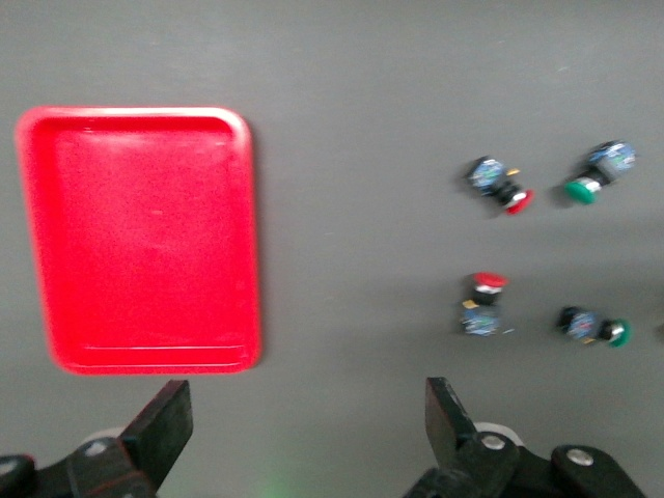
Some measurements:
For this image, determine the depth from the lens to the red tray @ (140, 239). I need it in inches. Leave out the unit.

20

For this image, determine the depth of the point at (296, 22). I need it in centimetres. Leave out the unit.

47

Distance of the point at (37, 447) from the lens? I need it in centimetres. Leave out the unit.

57

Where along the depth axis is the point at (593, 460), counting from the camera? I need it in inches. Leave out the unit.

4

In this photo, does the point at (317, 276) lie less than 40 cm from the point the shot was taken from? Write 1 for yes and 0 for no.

0

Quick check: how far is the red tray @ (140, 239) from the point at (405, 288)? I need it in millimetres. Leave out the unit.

350

